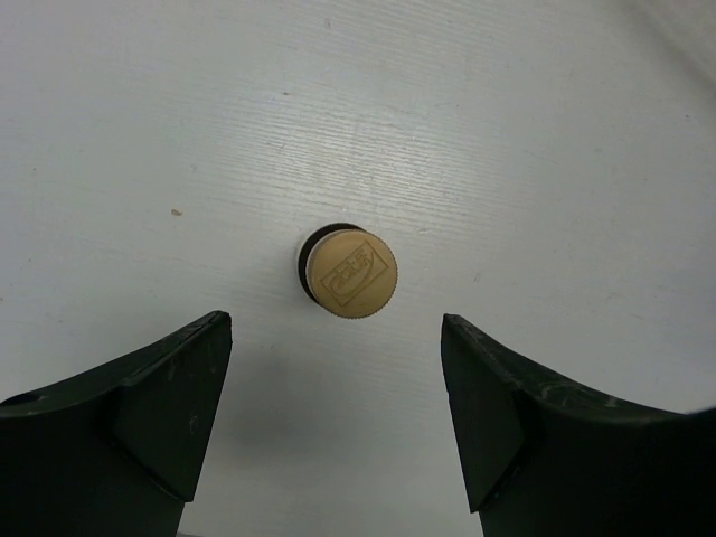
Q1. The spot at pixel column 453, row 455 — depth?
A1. 30.3 cm

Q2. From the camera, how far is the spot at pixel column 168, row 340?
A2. 11.3 cm

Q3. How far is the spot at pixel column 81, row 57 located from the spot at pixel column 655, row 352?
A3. 43.1 cm

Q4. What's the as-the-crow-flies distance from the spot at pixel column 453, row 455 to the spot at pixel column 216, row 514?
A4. 16.5 cm

